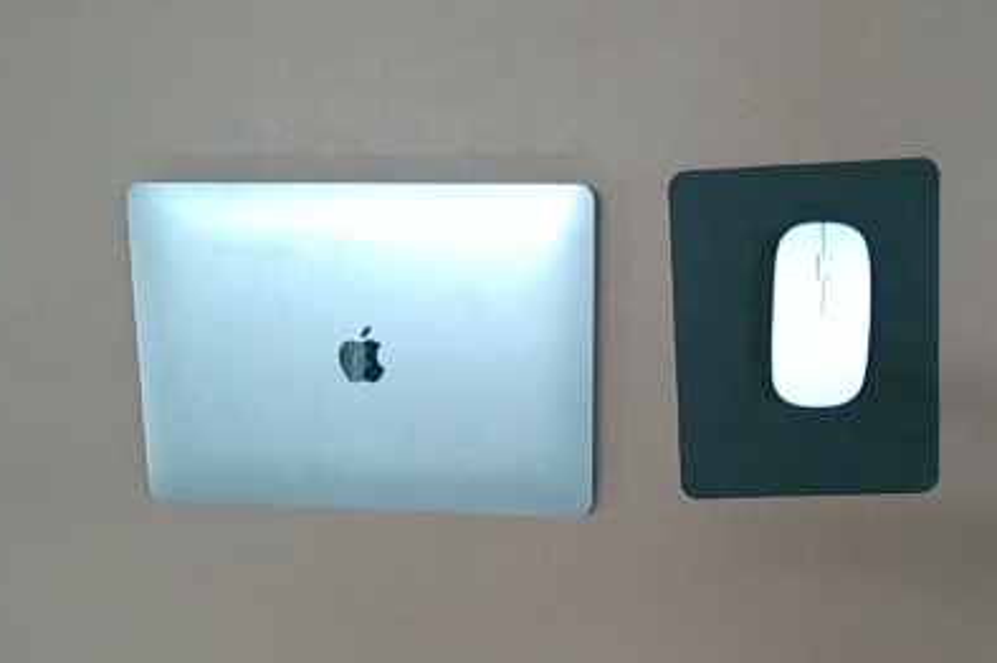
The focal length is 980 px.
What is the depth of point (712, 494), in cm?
64.3
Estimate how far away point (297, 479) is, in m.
0.660
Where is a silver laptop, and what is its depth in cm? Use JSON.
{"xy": [360, 345], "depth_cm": 63.7}
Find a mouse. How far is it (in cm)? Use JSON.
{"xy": [823, 256], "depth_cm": 59.1}
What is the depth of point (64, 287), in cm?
65.6
